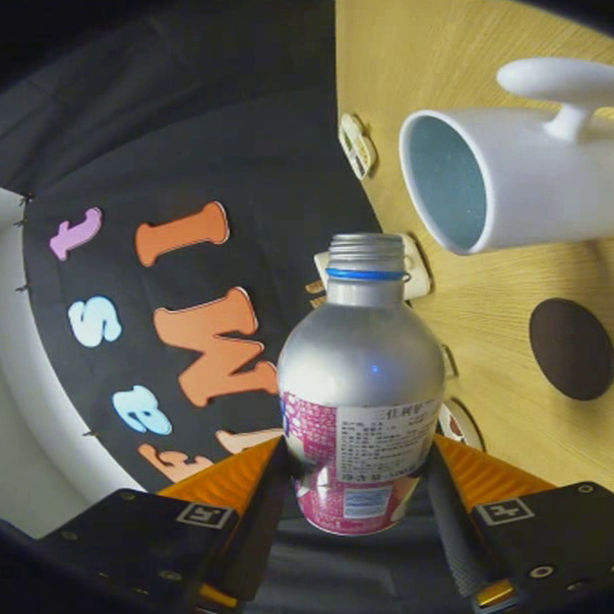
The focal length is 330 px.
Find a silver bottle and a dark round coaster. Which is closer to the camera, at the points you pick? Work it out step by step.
Silver bottle: pixel (361, 367), depth ≈ 9.8 cm
Dark round coaster: pixel (568, 336), depth ≈ 23.6 cm
Compare the depths: 9.8 < 23.6
Closer to the camera: silver bottle
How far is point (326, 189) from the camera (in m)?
0.736
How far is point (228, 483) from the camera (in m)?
0.099
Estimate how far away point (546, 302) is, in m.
0.252
